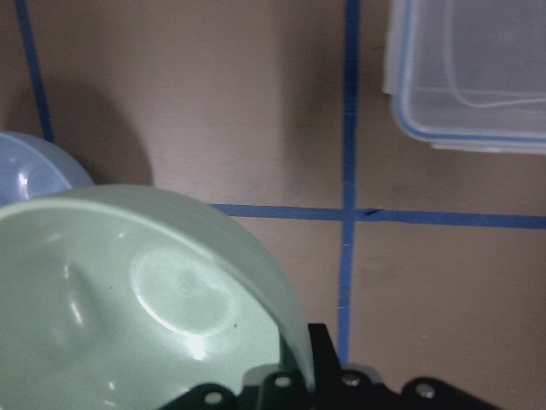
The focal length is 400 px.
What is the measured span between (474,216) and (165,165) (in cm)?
24.0

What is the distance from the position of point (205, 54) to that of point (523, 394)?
0.376 meters

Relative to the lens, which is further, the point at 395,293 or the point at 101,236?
the point at 395,293

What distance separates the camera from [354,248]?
0.315 m

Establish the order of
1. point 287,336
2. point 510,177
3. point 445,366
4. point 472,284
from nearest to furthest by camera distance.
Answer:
point 287,336 < point 510,177 < point 472,284 < point 445,366

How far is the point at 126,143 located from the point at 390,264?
0.231m

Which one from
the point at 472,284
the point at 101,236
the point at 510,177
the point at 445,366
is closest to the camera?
the point at 101,236

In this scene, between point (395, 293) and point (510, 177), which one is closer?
point (510, 177)

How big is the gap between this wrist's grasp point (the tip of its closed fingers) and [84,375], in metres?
0.097

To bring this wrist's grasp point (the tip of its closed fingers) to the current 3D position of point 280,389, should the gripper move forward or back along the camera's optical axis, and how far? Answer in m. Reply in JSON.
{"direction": "back", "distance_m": 0.051}

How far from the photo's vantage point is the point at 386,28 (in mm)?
259

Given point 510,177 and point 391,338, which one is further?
point 391,338

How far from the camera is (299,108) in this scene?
0.939 ft

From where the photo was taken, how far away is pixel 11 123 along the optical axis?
33.0cm

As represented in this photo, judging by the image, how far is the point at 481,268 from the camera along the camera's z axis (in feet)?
0.991

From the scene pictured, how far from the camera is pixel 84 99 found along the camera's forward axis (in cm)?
31.2

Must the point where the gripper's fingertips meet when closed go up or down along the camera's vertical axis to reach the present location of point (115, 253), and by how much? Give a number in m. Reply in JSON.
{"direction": "up", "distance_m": 0.037}

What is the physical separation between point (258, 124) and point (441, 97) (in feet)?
0.421

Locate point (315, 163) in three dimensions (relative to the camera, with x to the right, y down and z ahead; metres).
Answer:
(0.030, -0.031, 0.298)

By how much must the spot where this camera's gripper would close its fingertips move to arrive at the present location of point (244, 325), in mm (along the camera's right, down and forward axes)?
(-25, -5, 14)

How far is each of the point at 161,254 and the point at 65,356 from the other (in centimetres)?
6.0

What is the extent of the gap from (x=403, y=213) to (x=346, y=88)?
0.102 meters

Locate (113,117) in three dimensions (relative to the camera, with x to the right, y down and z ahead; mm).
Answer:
(-128, -69, 313)

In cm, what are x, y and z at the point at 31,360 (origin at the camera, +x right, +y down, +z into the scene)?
(-9.8, 6.3, 15.9)

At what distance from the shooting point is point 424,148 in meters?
0.281

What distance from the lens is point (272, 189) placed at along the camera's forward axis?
0.310 metres

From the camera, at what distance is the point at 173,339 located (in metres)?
0.184
